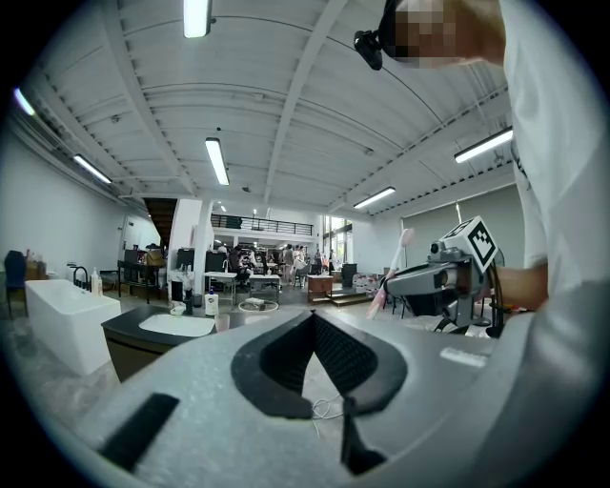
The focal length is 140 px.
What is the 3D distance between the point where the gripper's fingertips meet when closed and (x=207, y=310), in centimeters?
105.7

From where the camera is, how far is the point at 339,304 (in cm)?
358.4

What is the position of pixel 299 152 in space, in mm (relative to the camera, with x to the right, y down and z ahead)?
(-128, -1491, 2126)

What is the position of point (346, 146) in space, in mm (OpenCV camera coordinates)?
(596, -1486, 1928)

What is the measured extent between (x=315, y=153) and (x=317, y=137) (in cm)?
36.2

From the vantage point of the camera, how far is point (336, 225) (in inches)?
210.36

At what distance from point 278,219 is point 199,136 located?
361.2 cm

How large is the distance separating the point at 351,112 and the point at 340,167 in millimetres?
1141

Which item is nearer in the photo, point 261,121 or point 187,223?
point 261,121

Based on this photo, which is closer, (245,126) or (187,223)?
(245,126)

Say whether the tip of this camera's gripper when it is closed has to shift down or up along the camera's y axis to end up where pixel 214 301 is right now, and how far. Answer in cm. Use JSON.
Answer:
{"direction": "down", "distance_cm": 34.8}

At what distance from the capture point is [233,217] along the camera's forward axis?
4.94 metres

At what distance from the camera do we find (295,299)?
12.256 ft

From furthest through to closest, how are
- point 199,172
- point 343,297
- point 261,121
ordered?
point 343,297 > point 199,172 > point 261,121

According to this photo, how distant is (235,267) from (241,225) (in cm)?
188.7

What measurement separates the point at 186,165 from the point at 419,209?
19.097ft

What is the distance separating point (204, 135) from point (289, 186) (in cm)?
203.8

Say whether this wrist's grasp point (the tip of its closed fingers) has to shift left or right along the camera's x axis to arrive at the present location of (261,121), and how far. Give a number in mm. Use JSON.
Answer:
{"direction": "left", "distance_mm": 608}

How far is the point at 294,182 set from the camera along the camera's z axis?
3096 millimetres

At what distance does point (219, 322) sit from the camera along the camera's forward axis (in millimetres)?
604

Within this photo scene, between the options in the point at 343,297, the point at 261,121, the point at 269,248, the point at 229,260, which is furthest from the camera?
the point at 269,248

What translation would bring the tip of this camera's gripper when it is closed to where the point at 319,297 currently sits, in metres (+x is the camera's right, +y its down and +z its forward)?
(0.341, 1.529, 3.856)

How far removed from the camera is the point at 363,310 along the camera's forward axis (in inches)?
128.52

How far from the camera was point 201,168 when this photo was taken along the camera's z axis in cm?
238.1

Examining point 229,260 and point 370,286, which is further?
point 370,286

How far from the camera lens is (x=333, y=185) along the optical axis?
3173 millimetres

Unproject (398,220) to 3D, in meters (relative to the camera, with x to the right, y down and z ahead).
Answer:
(2.879, -0.703, 4.073)
